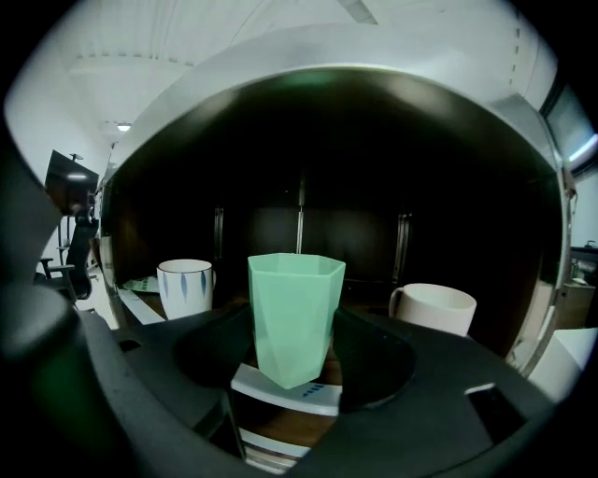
Where in the image can you see a green cup? It may not be in the frame, in which case answer "not visible". [293, 307]
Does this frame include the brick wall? no
which one is more distant point [326, 219] or point [260, 300] point [326, 219]
Which one is farther, camera-wise: point [271, 216] or point [289, 258]? point [271, 216]
what is distance between point [221, 230] and the striped mug at [184, 286]
In inches, please. It may not be in the frame, in which case answer "not visible". 19.3 in
